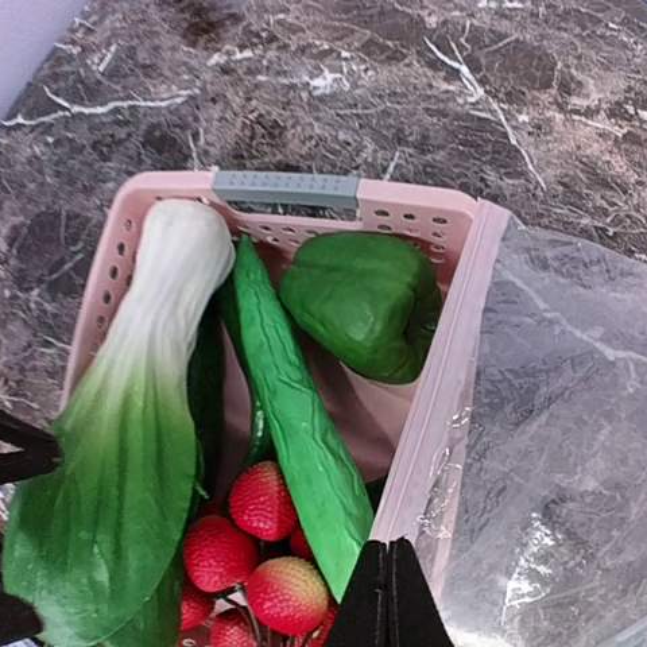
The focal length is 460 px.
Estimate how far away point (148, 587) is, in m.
0.16
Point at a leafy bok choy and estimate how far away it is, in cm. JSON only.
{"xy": [95, 529], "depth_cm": 15.5}
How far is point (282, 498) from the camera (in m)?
0.20
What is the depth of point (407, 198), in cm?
21.7
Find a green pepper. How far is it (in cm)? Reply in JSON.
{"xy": [361, 290], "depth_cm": 22.0}
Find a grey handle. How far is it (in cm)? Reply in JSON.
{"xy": [334, 192], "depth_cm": 21.9}
